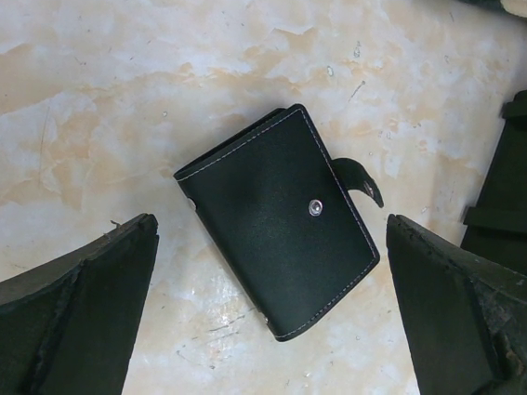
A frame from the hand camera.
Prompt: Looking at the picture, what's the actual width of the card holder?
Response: 8.6 cm

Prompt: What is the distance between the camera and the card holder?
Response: 20.0 cm

